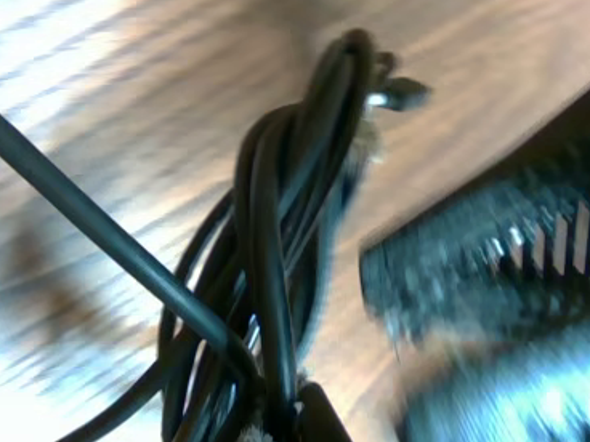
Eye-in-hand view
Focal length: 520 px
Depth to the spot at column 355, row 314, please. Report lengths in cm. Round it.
26 centimeters
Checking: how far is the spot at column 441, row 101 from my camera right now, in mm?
248 millimeters
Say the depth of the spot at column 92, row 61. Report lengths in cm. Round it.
13 centimeters
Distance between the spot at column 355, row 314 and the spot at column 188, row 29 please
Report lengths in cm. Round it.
16 centimeters
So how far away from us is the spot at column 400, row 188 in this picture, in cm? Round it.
25 centimeters
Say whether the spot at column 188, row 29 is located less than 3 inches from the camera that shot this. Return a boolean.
False
